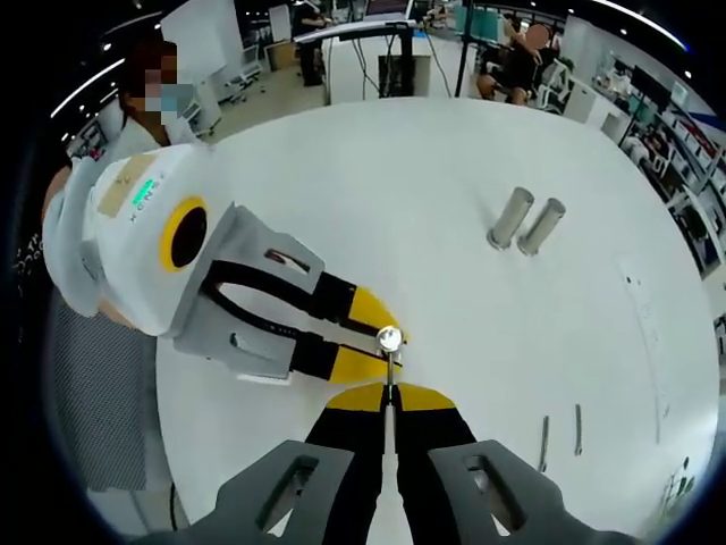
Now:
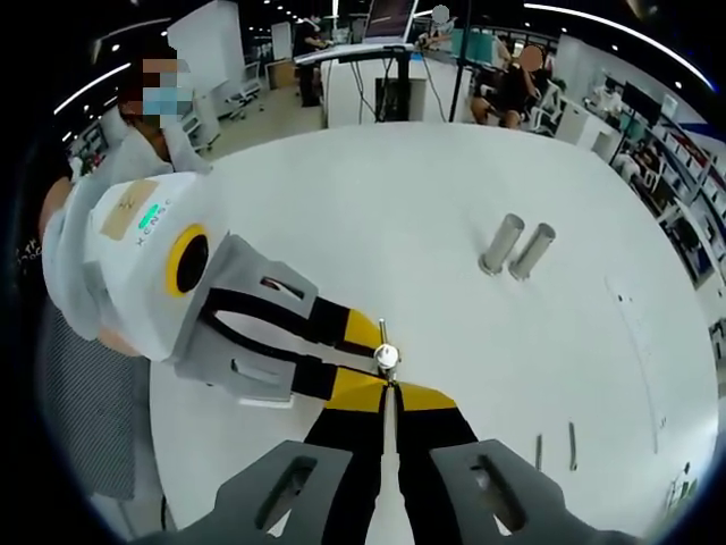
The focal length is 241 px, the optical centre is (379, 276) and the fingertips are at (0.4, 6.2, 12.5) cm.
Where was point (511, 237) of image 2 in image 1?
[521, 211]
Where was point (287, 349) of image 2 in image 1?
[289, 325]
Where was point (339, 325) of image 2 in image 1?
[344, 302]
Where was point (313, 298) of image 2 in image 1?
[319, 272]
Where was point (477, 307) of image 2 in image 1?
[484, 282]
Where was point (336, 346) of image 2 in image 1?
[340, 323]
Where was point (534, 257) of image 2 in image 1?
[544, 232]
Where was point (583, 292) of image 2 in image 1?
[592, 271]
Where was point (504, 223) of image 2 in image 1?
[513, 196]
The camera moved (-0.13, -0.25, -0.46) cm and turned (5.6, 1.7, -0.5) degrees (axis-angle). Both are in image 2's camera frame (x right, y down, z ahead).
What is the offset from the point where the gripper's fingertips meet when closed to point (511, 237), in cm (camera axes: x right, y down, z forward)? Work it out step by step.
Match in image 1: (521, 211)
Lens distortion: too large to triangulate
Depth ≈ 18.3 cm
Right of the camera ≈ 11.4 cm
Down from the camera ≈ -3.4 cm
From the fingertips = (right, down, depth) - fingertips = (11.4, -3.4, 18.3) - (0.4, 6.2, 12.5) = (11.0, -9.6, 5.8) cm
If I closed now, would that point be between the fingertips? no
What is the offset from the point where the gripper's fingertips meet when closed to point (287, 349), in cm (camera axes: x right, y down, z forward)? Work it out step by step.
Match in image 1: (289, 325)
Lens distortion: small
Without the rotation = (289, 325) rotated by (-5.6, -1.7, 0.5) degrees = (278, 350)
Shift in x = 278 - 287 = -9 px, too small to triangulate
Depth ≈ 18.1 cm
Right of the camera ≈ -7.5 cm
Down from the camera ≈ 6.0 cm
From the fingertips = (right, down, depth) - fingertips = (-7.5, 6.0, 18.1) - (0.4, 6.2, 12.5) = (-7.9, -0.2, 5.6) cm
If I closed now, would that point be between the fingertips? no
